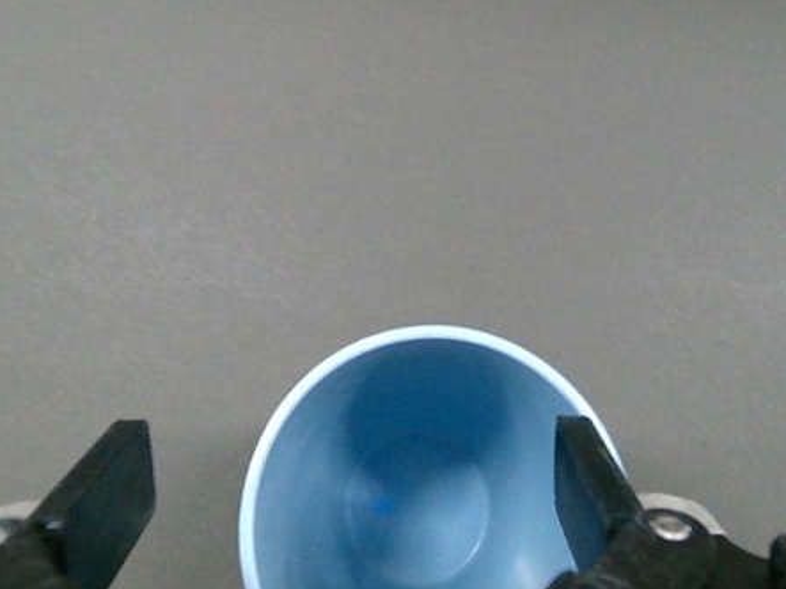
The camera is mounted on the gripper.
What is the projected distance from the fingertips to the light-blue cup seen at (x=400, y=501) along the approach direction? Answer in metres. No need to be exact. Something like 0.06 m.
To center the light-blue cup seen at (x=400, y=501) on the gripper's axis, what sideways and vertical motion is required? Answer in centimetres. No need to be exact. Shift 1 cm right and 4 cm down.
